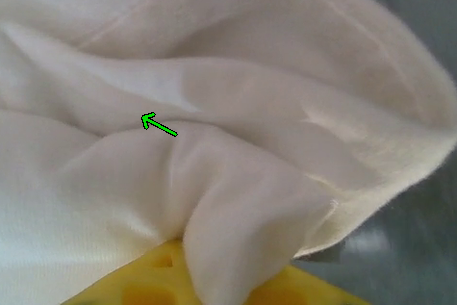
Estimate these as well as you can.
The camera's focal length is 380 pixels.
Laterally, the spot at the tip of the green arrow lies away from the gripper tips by 0.6in to the left.
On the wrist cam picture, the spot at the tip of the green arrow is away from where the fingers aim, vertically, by 1.5in up.
